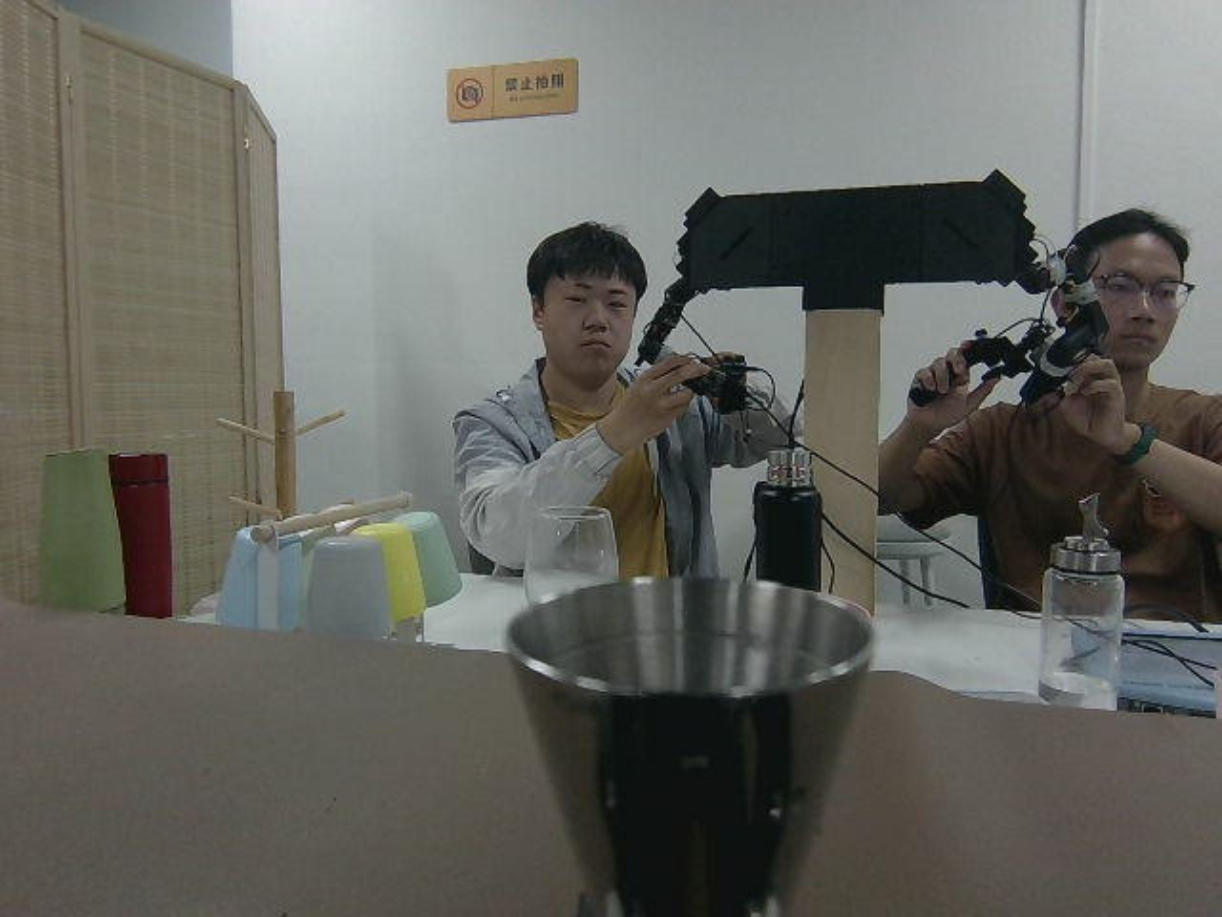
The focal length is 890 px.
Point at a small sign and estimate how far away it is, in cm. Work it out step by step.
Position in the image: (537, 86)
Edge pixels: (450, 94), (578, 85)
Size in pixels = sqrt((578 - 450)^2 + (94 - 85)^2) = 128 px
True size ≈ 38.6 cm
Depth = focal length * true size / size in pixels = 890 * 38.6 / 128 = 268.4 cm
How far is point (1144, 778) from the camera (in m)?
0.43
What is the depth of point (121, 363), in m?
1.64
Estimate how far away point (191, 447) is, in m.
1.81
